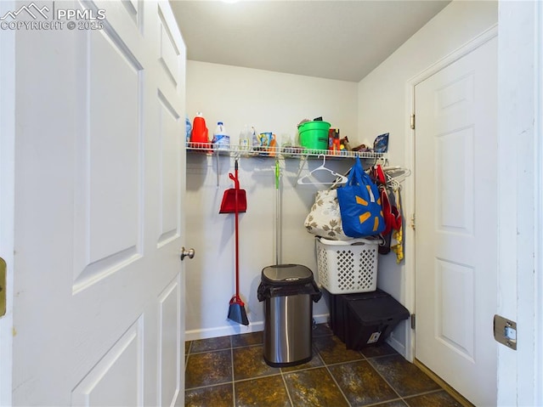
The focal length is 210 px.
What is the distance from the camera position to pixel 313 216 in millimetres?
1696

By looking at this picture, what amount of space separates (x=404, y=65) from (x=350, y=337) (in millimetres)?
2128

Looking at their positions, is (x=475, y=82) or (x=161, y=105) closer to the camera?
(x=161, y=105)

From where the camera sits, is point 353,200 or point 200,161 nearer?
point 353,200

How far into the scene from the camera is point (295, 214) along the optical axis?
2.01 metres

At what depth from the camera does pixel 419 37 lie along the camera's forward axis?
151 centimetres

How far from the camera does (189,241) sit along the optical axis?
1.82 m

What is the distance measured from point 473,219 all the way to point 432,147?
53 centimetres

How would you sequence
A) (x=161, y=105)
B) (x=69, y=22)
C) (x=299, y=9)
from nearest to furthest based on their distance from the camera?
1. (x=69, y=22)
2. (x=161, y=105)
3. (x=299, y=9)

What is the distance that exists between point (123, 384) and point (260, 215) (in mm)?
1454

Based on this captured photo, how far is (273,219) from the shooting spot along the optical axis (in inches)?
77.4

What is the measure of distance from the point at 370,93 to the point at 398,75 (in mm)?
318

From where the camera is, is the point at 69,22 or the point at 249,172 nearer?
the point at 69,22

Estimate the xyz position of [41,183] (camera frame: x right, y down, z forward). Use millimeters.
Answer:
(-359, -31, 333)

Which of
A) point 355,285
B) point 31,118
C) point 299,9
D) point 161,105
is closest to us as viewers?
point 31,118

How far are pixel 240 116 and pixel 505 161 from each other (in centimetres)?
180

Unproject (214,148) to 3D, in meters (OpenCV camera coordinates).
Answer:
(-0.43, -0.42, 1.61)

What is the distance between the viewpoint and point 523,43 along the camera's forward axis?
43 centimetres

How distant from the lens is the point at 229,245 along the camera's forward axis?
74.7 inches

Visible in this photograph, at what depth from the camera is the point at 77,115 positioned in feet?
1.35

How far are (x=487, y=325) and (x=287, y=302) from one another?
1100mm

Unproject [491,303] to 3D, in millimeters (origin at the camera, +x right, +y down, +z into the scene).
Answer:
(1152, 525, 1119)

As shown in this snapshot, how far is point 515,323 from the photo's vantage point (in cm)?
44
